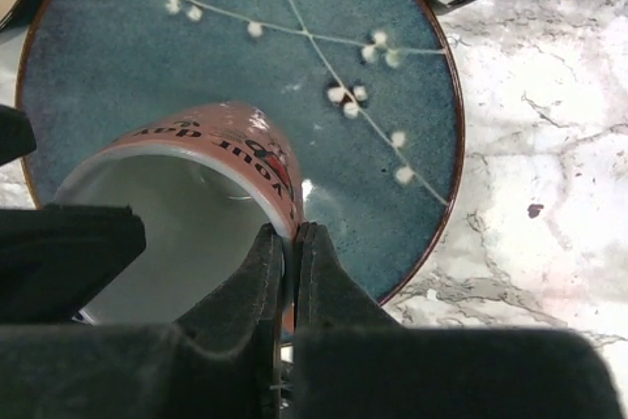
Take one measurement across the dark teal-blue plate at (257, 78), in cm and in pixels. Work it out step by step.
Physical size ≈ 20.1 cm
Endpoints: (37, 17), (463, 137)
Size in pixels = √((463 - 37)² + (137 - 17)²) = 443 px
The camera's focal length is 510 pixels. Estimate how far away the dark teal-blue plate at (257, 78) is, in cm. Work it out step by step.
Depth = focal length · physical size / size in pixels = 510 · 20.1 / 443 = 23.1 cm
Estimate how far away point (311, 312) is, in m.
0.084
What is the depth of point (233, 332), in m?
0.075
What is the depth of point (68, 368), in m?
0.032
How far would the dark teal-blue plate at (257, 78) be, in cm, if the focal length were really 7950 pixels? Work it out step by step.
Depth = focal length · physical size / size in pixels = 7950 · 20.1 / 443 = 360.7 cm
